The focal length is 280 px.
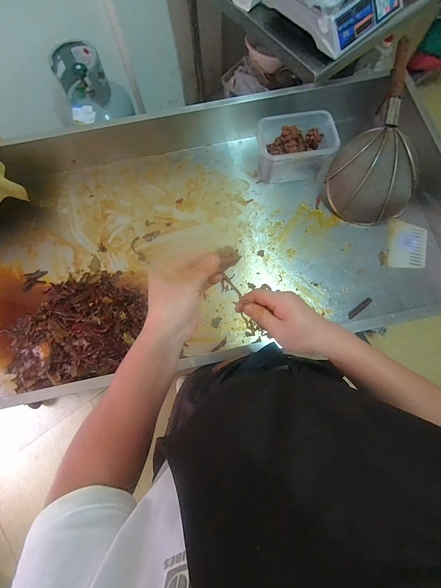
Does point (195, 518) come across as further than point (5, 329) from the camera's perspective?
No

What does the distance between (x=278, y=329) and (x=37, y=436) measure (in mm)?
1395

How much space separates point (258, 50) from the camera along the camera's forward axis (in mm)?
1244

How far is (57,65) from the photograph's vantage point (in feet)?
3.207

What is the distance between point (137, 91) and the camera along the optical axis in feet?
4.341

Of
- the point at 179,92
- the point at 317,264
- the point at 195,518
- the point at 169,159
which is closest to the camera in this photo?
the point at 195,518

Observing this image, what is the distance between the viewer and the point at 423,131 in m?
0.805

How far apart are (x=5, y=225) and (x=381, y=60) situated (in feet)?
5.747

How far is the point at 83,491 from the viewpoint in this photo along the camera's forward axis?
0.277 m

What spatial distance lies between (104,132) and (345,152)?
2.488 ft

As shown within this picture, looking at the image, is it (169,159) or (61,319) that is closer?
(61,319)

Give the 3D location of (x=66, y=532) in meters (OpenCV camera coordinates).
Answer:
(-0.130, 0.202, 0.234)

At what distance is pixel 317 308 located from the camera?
83.6cm

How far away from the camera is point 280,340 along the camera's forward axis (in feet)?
1.156

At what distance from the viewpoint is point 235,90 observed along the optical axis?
1.325 metres

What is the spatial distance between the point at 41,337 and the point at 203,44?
1367 mm

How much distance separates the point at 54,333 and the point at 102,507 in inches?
22.21

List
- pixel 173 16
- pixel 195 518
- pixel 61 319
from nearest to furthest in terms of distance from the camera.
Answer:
pixel 195 518 → pixel 61 319 → pixel 173 16

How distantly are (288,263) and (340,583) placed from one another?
2.549 feet

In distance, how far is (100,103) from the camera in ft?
3.484

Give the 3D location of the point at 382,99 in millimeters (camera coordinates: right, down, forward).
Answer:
(575, -691, 981)

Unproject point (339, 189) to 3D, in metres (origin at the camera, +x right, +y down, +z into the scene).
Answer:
(0.369, -0.324, 0.855)

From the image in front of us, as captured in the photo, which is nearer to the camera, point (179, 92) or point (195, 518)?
point (195, 518)
